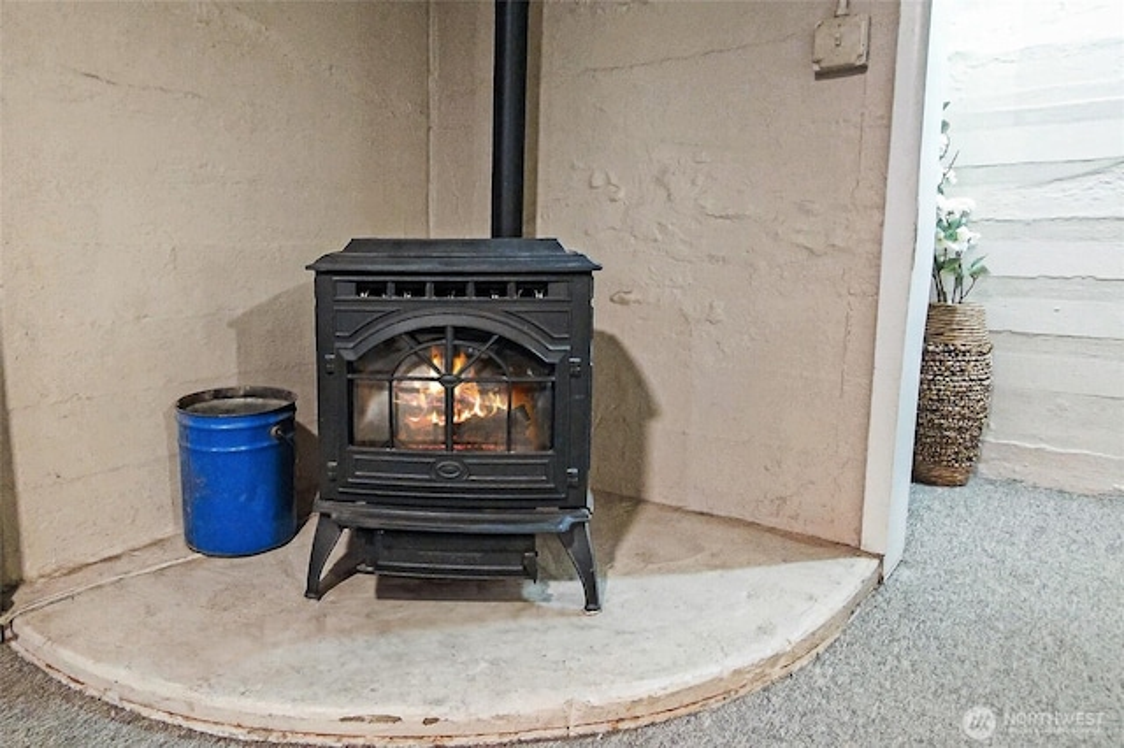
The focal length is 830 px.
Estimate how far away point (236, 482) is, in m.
1.950
